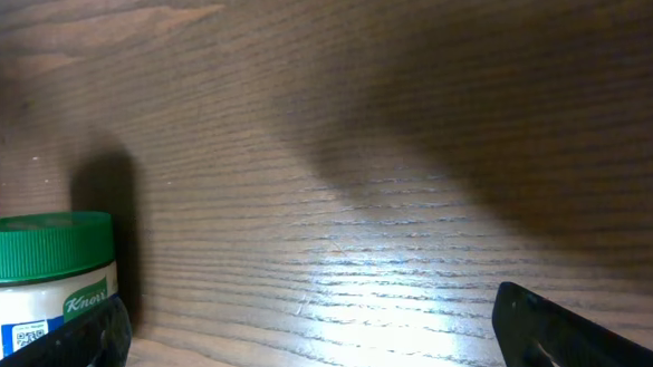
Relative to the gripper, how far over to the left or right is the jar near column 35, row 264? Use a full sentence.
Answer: The horizontal offset in the image from the tool tip to the jar near column 35, row 264 is 12.0 centimetres left.
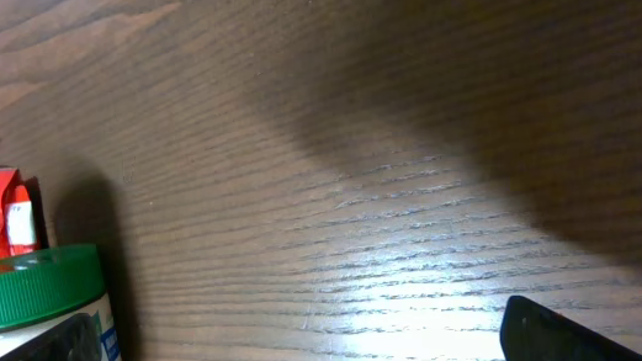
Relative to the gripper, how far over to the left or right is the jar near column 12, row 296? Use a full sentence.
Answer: The horizontal offset in the image from the tool tip to the jar near column 12, row 296 is 11.7 centimetres left.
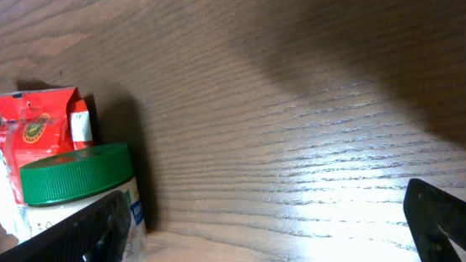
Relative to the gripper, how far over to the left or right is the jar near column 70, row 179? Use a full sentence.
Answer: The horizontal offset in the image from the tool tip to the jar near column 70, row 179 is 11.7 centimetres left.
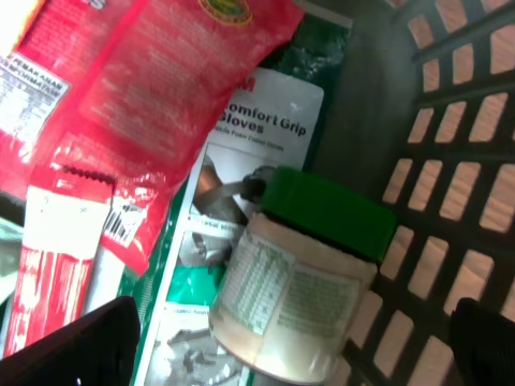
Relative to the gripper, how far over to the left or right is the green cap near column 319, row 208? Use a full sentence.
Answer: The horizontal offset in the image from the tool tip to the green cap near column 319, row 208 is 1.2 centimetres right.
